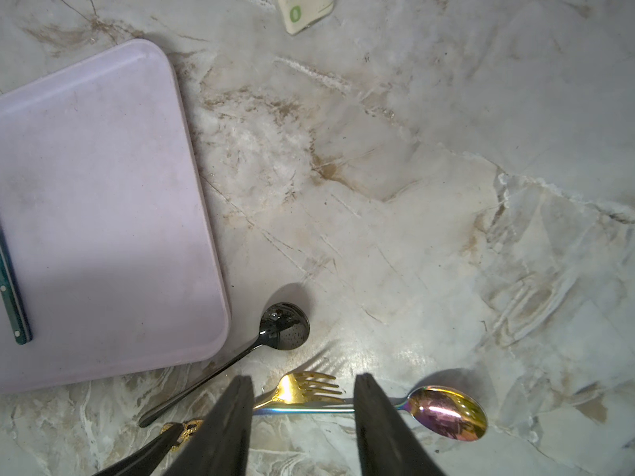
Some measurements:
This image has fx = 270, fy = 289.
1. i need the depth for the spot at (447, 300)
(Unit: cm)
~22.0 centimetres.
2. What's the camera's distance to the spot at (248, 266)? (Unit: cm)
~23.8 centimetres.
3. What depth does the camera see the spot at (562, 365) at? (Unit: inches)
~8.4 inches.
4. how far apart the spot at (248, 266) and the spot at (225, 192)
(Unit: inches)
~2.6 inches.
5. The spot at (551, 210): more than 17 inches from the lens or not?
No.
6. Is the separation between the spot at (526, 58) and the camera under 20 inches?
Yes.
